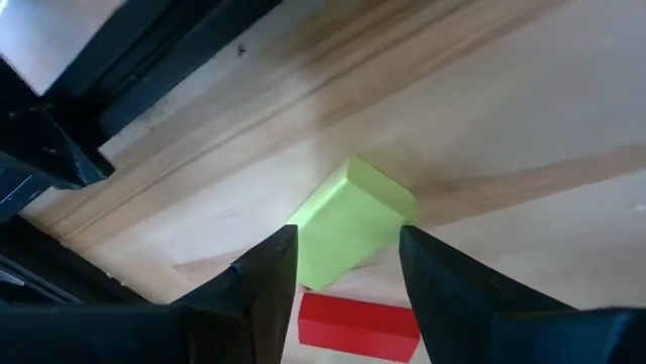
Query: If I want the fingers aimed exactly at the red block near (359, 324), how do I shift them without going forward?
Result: You'd go 0.7 cm right and 6.5 cm down.
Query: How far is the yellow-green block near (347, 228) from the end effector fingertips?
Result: That's about 0.7 cm.
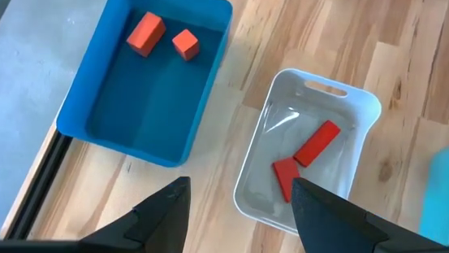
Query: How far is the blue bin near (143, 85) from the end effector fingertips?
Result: That's about 36.5 cm.
